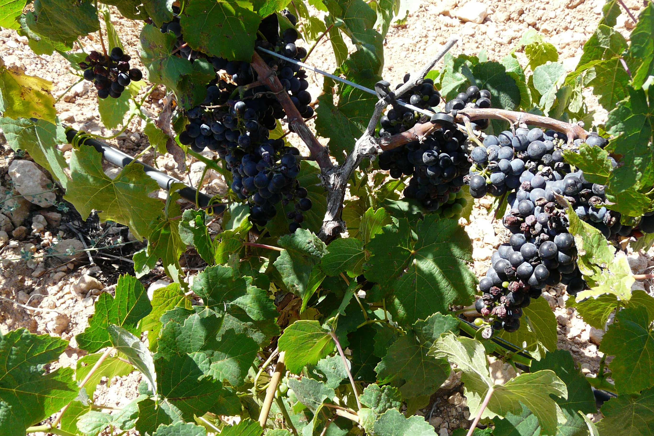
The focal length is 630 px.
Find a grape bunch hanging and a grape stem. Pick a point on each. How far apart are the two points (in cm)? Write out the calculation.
Grape bunch hanging: pixel (253, 126), depth: about 62.4 cm
Grape stem: pixel (363, 152), depth: about 60.4 cm
Gap across the image: about 11.3 cm
Depth gap = 62.4 - 60.4 = 2.0 cm
Straight-line distance = sqrt(gap across the image^2 + depth gap^2) = sqrt(11.3^2 + 2.0^2) = 11.5 cm
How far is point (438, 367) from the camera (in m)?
0.606
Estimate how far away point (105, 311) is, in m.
0.554
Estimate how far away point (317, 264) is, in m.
0.606
